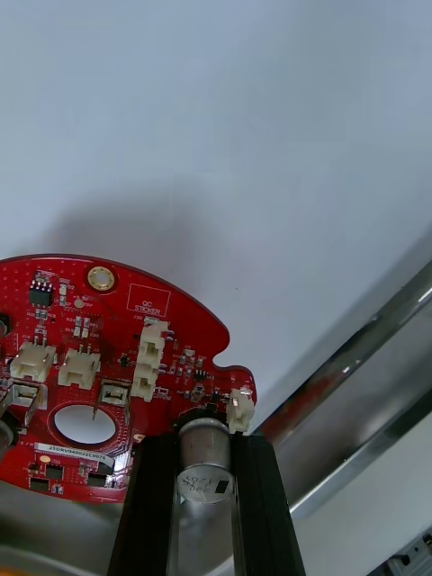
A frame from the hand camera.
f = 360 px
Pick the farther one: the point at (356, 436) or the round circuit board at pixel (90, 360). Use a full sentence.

Of the point at (356, 436) and the round circuit board at pixel (90, 360), the one with the larger depth is the point at (356, 436).

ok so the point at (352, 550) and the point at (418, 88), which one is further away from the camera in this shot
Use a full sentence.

Between the point at (418, 88) and the point at (352, 550), the one that lies farther from the camera is the point at (352, 550).

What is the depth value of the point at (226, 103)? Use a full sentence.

From the viewpoint of this photo, the point at (226, 103) is 103mm away.

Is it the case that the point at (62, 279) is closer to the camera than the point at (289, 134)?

yes

